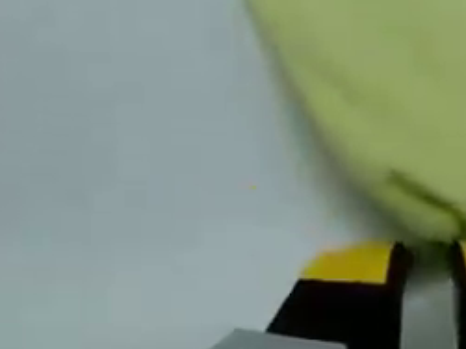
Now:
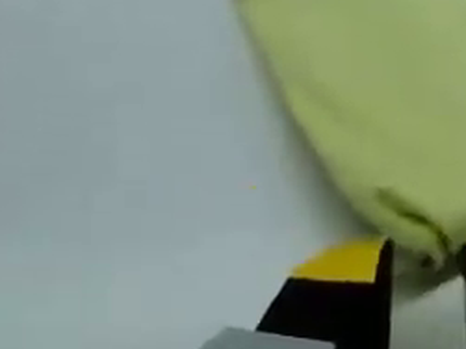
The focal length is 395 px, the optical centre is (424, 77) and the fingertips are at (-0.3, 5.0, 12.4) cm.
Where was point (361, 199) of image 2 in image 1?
[374, 184]
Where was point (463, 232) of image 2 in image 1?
out of view
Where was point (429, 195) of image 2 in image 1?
[445, 176]
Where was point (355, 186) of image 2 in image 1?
[367, 170]
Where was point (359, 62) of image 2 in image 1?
[368, 35]
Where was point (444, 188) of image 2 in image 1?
[461, 167]
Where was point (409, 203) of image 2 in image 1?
[424, 186]
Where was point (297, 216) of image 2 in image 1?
[307, 204]
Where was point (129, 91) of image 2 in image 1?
[129, 86]
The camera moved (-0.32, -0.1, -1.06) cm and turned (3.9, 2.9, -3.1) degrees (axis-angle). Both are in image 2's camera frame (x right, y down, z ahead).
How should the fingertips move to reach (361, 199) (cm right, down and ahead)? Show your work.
In image 1: (374, 184)
Lens distortion: too large to triangulate
Estimated depth ≈ 13.6 cm
Right of the camera ≈ -2.3 cm
Down from the camera ≈ 4.4 cm
Offset = (right, down, depth) − fingertips = (-2.3, 4.4, 13.6) − (-0.3, 5.0, 12.4) = (-2.0, -0.6, 1.2) cm
Between the fingers? maybe
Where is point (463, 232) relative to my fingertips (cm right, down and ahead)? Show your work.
In image 1: out of view, so can't triangulate
Estimated depth ≈ 13.1 cm
Right of the camera ≈ 1.4 cm
Down from the camera ≈ 5.5 cm
Offset = (right, down, depth) − fingertips = (1.4, 5.5, 13.1) − (-0.3, 5.0, 12.4) = (1.7, 0.5, 0.7) cm
Between the fingers? maybe
